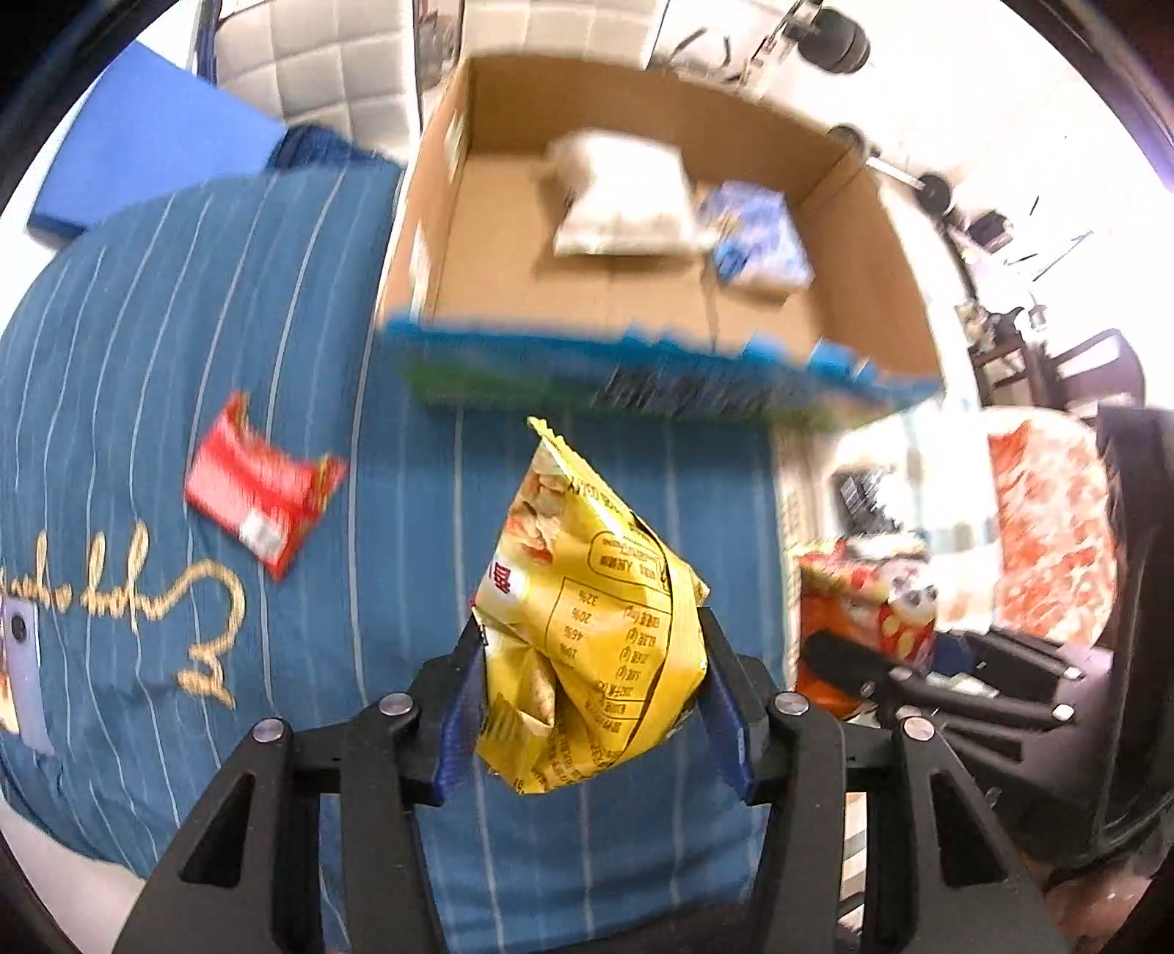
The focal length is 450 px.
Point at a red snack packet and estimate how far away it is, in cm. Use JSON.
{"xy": [257, 492], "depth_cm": 21.9}
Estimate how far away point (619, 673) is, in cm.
9.0
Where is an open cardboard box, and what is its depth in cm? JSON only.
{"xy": [500, 279], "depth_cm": 28.2}
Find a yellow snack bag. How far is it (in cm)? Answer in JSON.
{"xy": [588, 632], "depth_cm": 9.2}
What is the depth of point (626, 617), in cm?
9.2
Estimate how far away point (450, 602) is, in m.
0.252
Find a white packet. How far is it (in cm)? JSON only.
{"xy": [624, 195], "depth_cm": 26.2}
